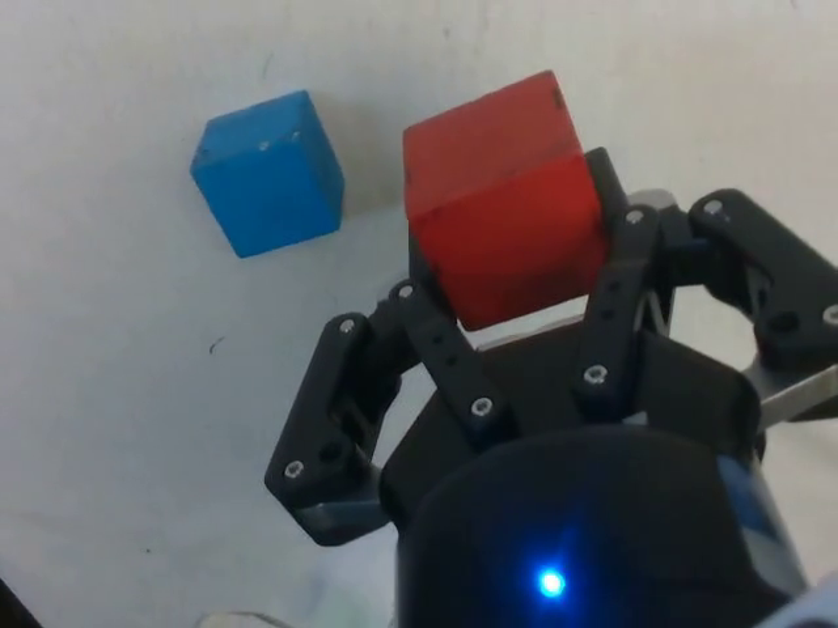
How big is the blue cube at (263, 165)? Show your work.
Actual span ≈ 6.5 cm
Edges: (246, 109), (289, 244)
Apparent span = √((289 - 246)² + (244 - 109)²) = 142 px
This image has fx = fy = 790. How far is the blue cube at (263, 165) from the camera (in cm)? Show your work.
Distance from the camera = focal length · actual span / apparent span = 790 · 6.5 / 142 = 36.2 cm
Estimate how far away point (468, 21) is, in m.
0.350
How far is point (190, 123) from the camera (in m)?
0.377
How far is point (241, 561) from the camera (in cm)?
60.0
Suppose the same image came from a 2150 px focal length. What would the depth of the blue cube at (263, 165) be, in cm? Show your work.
Distance from the camera = focal length · actual span / apparent span = 2150 · 6.5 / 142 = 98.4 cm
